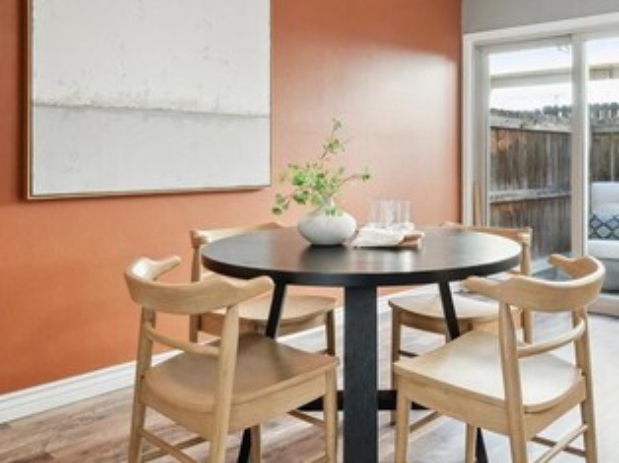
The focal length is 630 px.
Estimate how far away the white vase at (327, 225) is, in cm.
218.8
